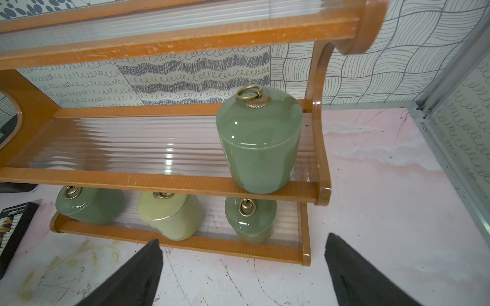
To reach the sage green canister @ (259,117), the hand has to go right.
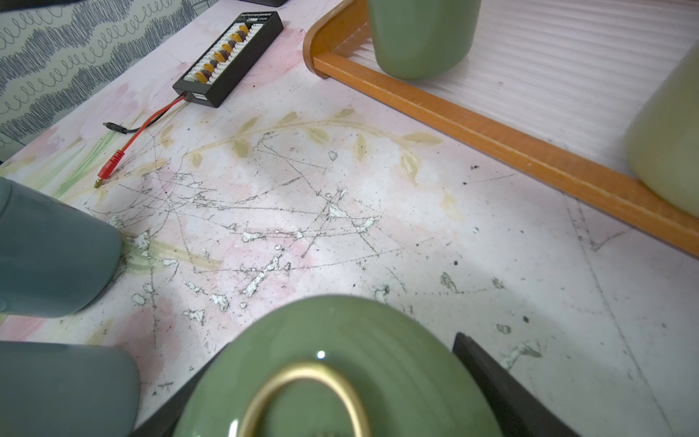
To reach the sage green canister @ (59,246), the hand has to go left.
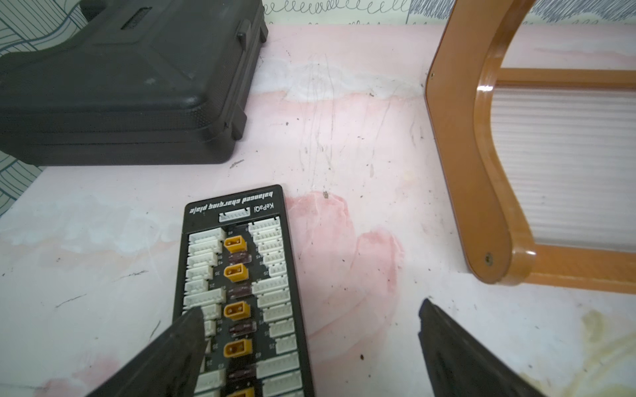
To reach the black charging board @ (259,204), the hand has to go left.
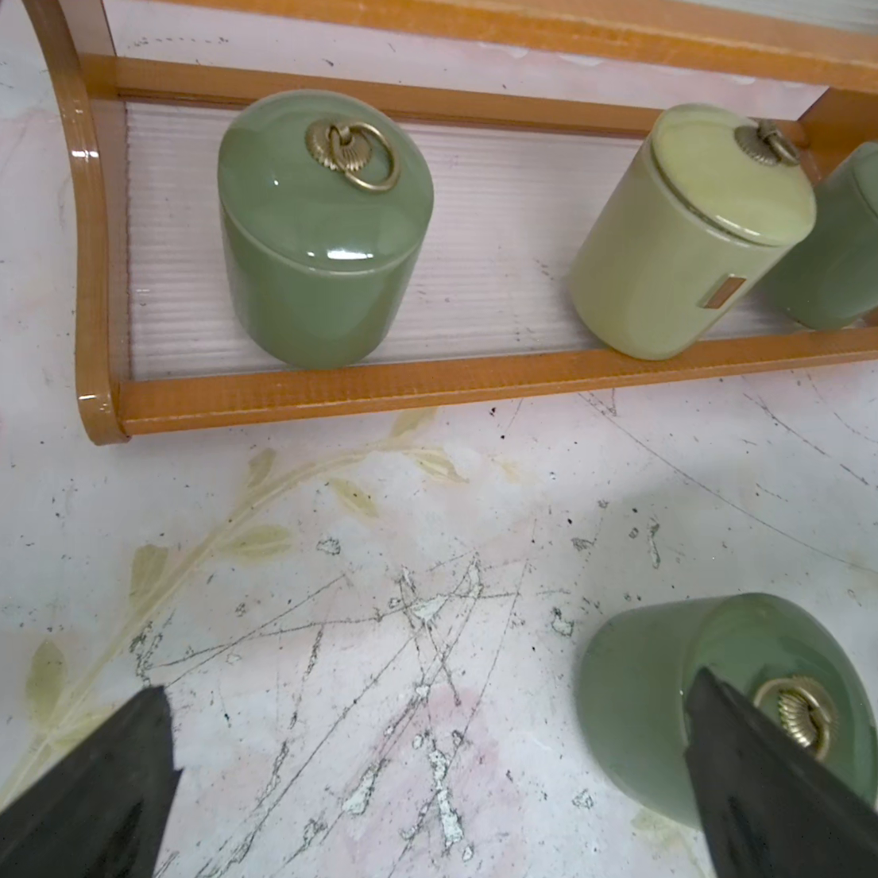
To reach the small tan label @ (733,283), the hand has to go right.
